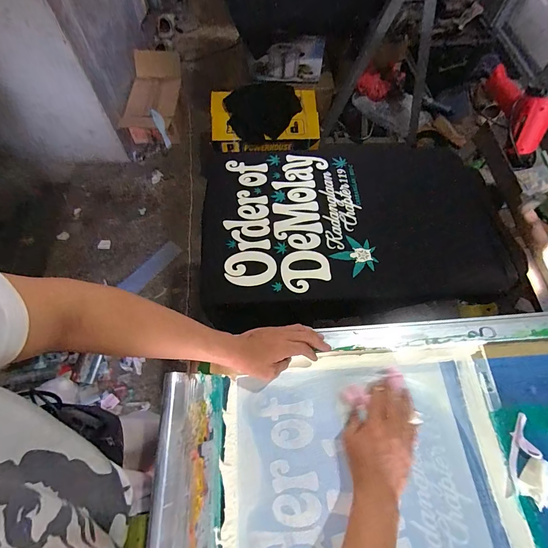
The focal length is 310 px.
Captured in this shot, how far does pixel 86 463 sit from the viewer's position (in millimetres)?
359

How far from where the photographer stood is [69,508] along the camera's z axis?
31.0cm

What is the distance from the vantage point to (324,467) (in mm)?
461

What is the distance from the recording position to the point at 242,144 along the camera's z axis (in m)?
1.629

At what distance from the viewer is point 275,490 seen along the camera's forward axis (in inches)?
17.82

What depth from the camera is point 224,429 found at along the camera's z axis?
47.3cm

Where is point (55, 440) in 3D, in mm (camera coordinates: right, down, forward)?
(-228, 174, 320)

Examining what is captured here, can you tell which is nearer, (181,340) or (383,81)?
(181,340)

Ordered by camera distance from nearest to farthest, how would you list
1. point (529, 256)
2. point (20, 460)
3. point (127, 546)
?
point (20, 460) → point (127, 546) → point (529, 256)

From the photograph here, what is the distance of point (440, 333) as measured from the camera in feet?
1.686

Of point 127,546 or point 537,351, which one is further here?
point 537,351

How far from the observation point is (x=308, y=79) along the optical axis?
196.8 centimetres

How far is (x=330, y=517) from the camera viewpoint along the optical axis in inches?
17.05

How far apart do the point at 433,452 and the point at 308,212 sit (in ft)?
1.649

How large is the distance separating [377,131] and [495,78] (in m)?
1.418

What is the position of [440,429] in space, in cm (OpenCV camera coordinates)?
(25.9, 24.1, 47.7)

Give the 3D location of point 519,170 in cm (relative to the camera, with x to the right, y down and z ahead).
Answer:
(62.4, -26.2, 77.9)

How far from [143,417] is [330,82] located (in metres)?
2.155

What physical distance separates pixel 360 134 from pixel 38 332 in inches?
87.49

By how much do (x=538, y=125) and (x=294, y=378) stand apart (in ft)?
2.737

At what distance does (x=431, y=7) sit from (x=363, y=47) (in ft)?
1.301

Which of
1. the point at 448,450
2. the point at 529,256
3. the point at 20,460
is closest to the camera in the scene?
the point at 20,460

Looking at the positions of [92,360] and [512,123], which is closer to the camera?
[512,123]
